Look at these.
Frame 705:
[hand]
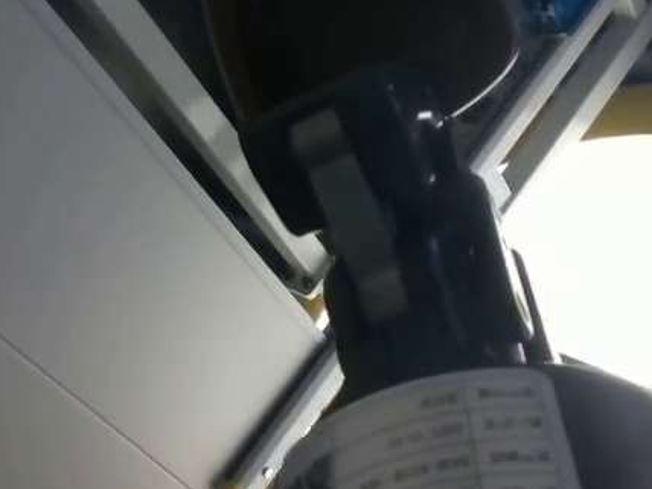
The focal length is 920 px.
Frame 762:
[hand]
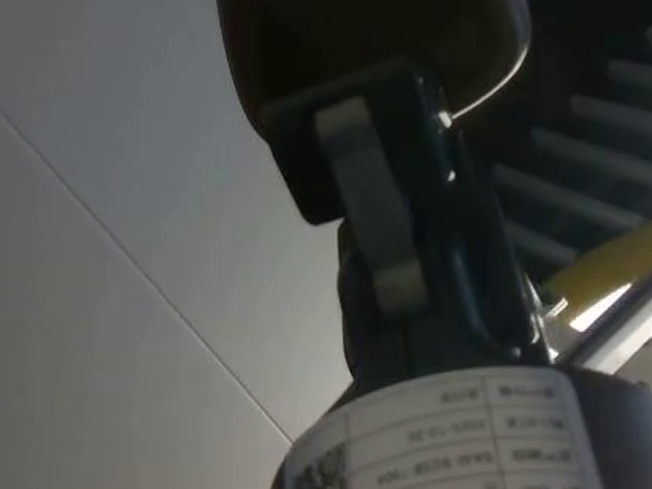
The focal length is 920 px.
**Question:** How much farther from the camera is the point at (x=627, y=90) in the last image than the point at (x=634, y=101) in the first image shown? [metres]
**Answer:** 1.14 m

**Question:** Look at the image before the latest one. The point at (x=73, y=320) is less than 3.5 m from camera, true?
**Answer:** Yes

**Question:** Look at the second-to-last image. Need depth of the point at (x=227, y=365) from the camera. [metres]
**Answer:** 1.76 m

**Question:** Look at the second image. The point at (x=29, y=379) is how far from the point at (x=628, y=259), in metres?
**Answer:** 1.56 m

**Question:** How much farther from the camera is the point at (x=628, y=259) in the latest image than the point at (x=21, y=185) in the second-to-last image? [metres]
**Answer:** 0.94 m

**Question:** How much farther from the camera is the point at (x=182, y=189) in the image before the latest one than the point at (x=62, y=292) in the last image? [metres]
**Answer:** 0.27 m

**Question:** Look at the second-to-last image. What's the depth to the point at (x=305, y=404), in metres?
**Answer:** 1.77 m

